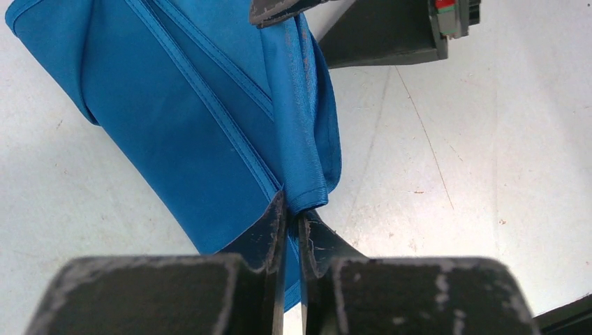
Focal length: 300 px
3D dist the spot at (180, 47) to the spot at (361, 52): 12.5 cm.
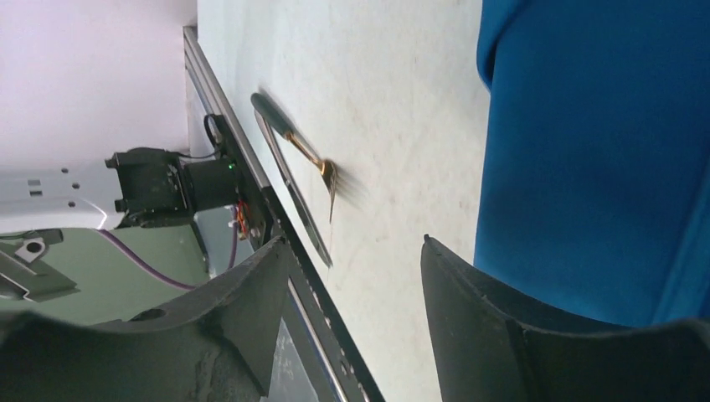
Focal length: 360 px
3D dist the spot at (429, 156) to the spot at (548, 290): 8.5 cm.
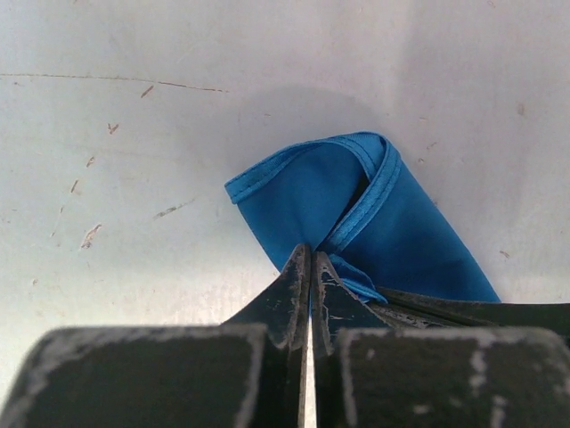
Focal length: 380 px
3D dist the spot at (321, 271) to the spot at (532, 29): 17.2 cm.
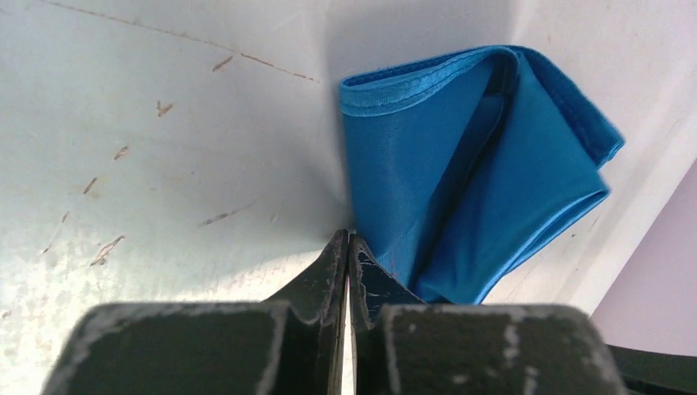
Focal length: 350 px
3D dist the spot at (417, 61) to the spot at (122, 239): 11.4 cm.
